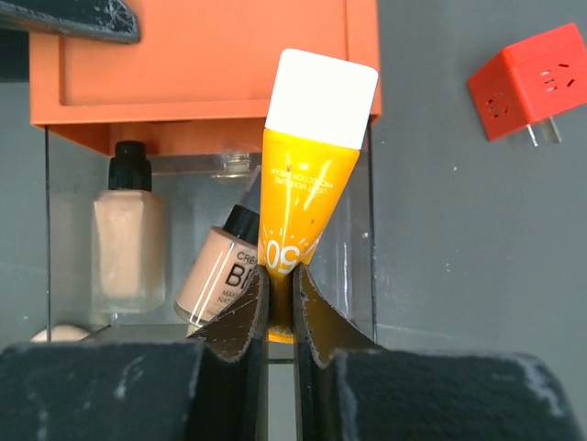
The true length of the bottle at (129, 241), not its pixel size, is 99 mm.
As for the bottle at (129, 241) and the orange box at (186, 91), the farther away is the bottle.
